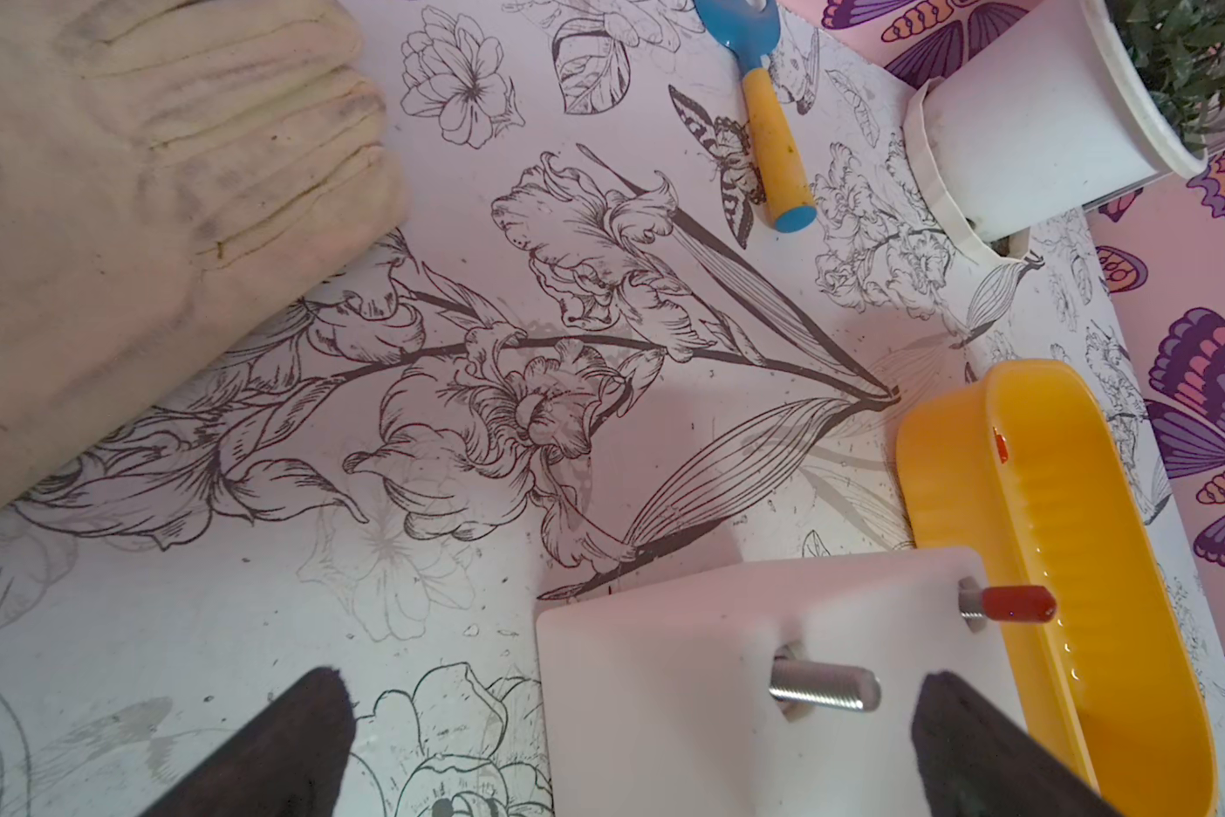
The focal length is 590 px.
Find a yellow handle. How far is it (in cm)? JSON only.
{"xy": [790, 198], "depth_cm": 34.0}
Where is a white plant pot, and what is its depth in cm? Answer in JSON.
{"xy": [1045, 129], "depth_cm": 41.1}
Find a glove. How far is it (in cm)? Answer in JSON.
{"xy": [109, 169], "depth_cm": 17.3}
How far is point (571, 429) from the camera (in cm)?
24.3
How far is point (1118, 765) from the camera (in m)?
0.353
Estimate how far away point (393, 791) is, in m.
0.177
